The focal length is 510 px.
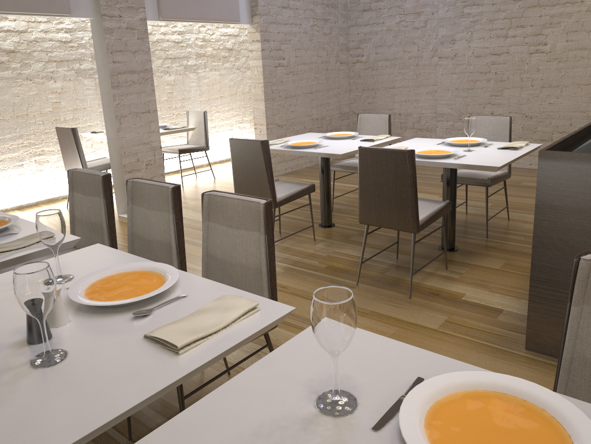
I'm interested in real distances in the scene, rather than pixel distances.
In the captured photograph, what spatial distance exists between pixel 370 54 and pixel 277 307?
22.1ft

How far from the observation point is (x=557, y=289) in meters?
2.34

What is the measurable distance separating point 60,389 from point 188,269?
8.85 ft

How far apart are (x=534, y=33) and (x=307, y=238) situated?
4052 mm

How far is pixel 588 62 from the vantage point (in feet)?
19.2

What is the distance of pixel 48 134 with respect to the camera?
593 cm

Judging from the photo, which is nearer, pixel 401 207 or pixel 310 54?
pixel 401 207

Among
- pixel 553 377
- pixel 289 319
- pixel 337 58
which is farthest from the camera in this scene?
pixel 337 58

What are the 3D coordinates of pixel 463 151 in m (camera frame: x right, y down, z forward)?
(1.18, -0.35, 3.61)

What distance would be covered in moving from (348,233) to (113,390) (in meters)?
3.39

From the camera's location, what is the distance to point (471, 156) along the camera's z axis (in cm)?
339

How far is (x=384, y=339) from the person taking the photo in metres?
1.21

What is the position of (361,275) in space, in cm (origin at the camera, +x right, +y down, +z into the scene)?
(45, 51, 349)

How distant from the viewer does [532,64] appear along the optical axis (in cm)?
622

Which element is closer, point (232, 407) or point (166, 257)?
point (232, 407)

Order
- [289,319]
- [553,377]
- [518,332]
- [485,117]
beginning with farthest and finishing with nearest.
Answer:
[485,117] > [289,319] > [518,332] > [553,377]

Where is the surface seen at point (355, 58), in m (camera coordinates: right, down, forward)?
(0.91, -2.16, 7.76)

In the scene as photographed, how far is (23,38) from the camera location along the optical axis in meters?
5.60

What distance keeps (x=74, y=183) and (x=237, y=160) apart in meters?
1.28

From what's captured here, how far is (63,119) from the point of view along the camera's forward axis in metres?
6.05

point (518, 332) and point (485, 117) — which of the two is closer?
point (518, 332)

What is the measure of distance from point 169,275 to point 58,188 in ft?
16.9

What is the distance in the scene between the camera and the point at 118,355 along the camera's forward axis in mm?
1200
